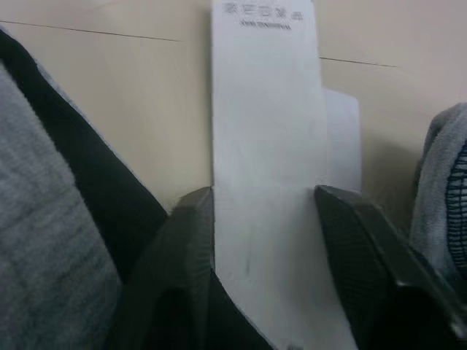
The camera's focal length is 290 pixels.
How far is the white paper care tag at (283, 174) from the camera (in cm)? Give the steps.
Real span ≈ 4.0 cm
Endpoints: (214, 183), (325, 169)
Span in the image = sqrt((325 - 214)^2 + (183 - 169)^2) = 112 px
Depth = focal length * real span / span in the image = 290 * 4.0 / 112 = 10.4 cm
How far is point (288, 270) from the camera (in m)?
0.094
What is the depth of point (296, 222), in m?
0.100
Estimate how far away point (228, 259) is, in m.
0.096
